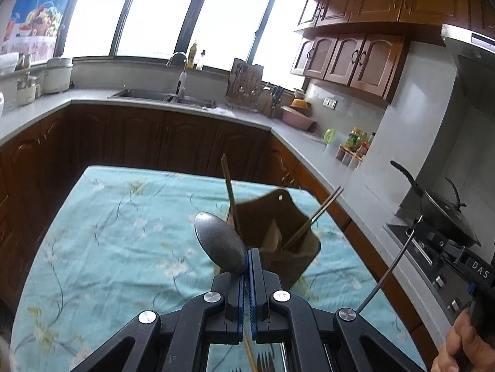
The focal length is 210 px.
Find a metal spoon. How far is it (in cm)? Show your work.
Pixel: (220, 242)
Endpoints: (197, 214), (244, 271)
Size in the image = sqrt((244 - 197)^2 + (271 - 214)^2) = 74 px
Actual size ≈ 3.6 cm
Distance = focal length * actual size / size in the image = 210 * 3.6 / 74 = 10.2 cm
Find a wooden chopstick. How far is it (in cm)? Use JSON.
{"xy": [330, 199], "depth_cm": 34.6}
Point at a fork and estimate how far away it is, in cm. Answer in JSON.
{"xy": [266, 366], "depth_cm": 24.8}
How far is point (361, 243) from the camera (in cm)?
62.2
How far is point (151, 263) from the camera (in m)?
0.35
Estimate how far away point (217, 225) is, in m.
0.10
